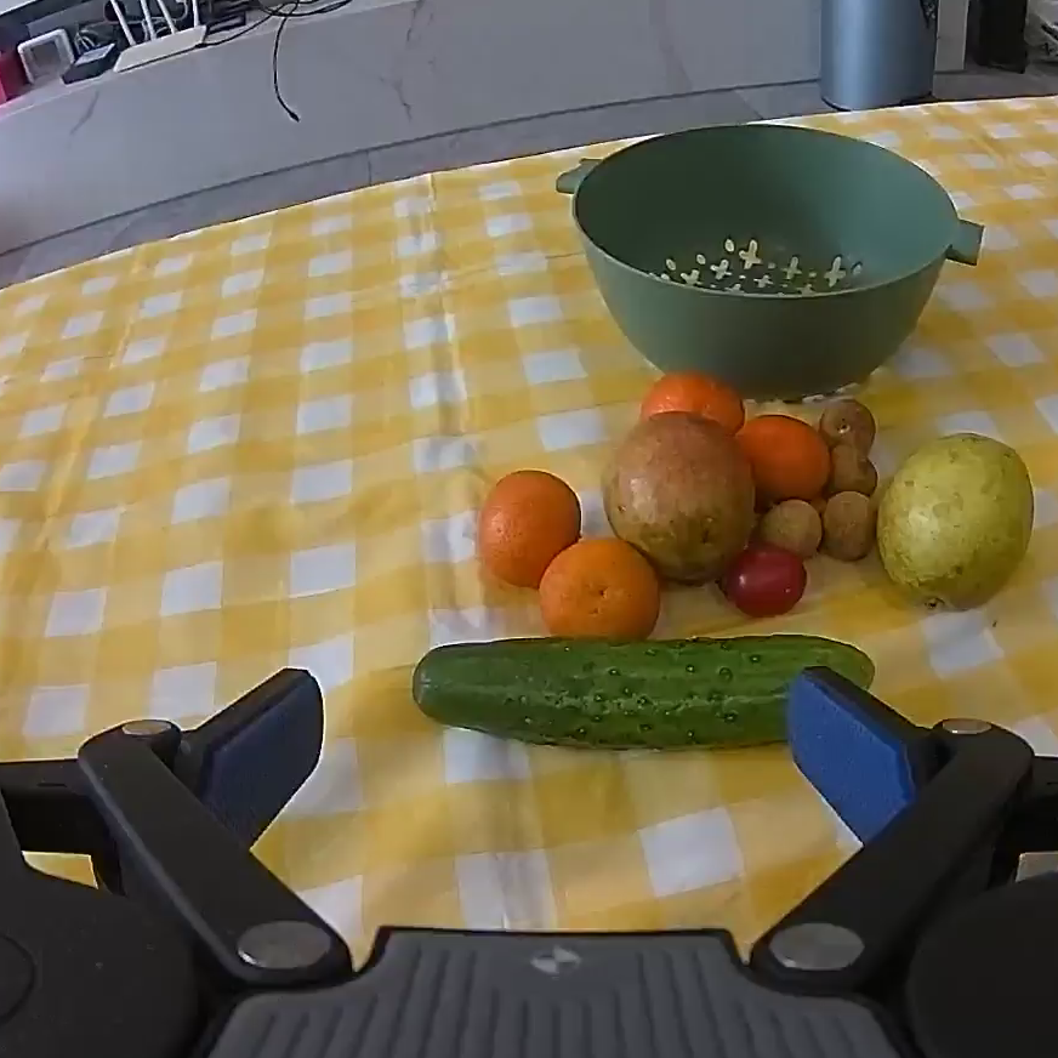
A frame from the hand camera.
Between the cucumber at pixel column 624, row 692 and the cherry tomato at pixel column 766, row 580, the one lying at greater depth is the cherry tomato.
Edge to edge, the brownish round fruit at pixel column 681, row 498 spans 6.4cm.
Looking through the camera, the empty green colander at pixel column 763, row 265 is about 53.6cm away.
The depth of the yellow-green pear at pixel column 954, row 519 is 31.4cm.
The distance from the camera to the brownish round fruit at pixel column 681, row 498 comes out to 33.1cm.
